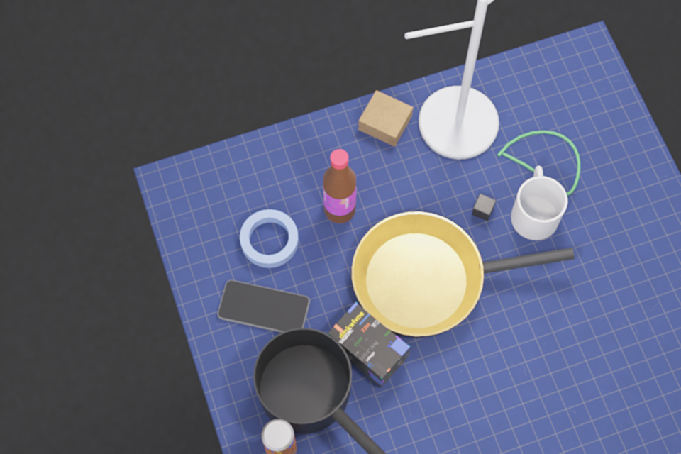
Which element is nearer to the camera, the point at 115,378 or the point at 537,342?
the point at 537,342

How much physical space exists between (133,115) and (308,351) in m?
1.44

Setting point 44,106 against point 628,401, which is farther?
point 44,106

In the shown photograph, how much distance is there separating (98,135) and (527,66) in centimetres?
144.8

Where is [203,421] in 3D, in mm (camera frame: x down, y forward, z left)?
(503, 3021, 355)

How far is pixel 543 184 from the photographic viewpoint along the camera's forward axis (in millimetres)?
2179

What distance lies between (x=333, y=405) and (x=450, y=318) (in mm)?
266

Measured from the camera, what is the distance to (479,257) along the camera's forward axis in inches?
84.53

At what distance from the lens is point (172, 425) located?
3.02m

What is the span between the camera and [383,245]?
220.0cm

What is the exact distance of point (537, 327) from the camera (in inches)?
84.42

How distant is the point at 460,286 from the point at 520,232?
6.21 inches

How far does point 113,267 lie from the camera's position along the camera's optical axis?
3.18m

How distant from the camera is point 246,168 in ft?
7.43

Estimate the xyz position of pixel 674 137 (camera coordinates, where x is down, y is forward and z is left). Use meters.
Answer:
(-0.253, 3.318, -0.949)

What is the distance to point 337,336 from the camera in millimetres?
2070

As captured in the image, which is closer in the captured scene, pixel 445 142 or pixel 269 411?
pixel 269 411

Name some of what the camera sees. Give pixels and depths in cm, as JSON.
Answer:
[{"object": "can", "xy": [279, 438], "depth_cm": 193.6}, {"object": "box", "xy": [369, 345], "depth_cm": 206.4}]
